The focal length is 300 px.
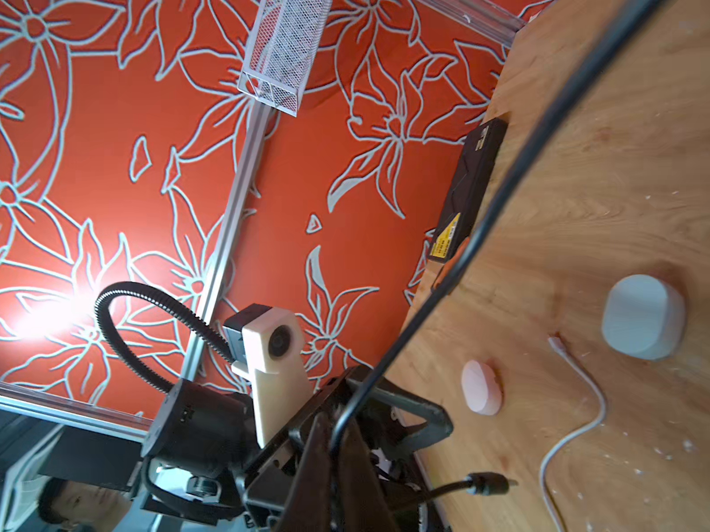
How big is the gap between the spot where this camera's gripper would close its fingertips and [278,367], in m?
0.09

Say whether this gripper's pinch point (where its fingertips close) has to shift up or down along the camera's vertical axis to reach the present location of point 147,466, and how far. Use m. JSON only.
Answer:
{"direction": "down", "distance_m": 0.084}

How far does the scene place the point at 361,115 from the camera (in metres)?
0.62

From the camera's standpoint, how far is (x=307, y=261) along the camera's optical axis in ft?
2.17

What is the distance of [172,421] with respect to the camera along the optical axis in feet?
0.67

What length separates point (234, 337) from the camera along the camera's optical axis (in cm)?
18.2

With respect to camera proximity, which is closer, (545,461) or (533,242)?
(545,461)

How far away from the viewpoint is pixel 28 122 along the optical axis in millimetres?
515

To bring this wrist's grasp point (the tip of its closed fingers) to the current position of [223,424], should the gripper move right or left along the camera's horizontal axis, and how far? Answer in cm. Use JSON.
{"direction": "left", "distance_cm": 9.4}

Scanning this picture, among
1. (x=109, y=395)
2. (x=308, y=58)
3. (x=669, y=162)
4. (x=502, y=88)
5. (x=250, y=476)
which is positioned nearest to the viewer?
(x=250, y=476)

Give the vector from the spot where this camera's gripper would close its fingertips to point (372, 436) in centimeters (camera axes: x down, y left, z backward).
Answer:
(5.8, -1.7, -10.8)

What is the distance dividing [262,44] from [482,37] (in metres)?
0.45

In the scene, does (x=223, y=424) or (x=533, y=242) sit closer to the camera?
(x=223, y=424)

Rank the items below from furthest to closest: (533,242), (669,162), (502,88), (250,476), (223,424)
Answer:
(502,88)
(533,242)
(669,162)
(223,424)
(250,476)

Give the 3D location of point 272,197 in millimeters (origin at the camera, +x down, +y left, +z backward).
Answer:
(-137, 178, -620)

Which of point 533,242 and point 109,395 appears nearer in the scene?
point 533,242

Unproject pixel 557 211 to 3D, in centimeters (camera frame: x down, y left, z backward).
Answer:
(-6.2, -24.3, -37.5)

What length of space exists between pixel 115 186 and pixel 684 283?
0.81m

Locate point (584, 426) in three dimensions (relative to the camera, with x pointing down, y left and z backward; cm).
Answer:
(12.8, -19.5, -27.2)

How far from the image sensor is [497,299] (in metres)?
0.42

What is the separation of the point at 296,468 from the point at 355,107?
1.987 feet

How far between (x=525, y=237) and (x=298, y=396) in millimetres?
357

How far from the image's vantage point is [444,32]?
2.012 ft

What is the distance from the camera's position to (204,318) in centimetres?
62.9

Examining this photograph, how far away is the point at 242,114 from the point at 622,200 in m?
0.60

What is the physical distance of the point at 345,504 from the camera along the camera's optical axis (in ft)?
0.21

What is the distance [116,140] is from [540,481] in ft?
2.63
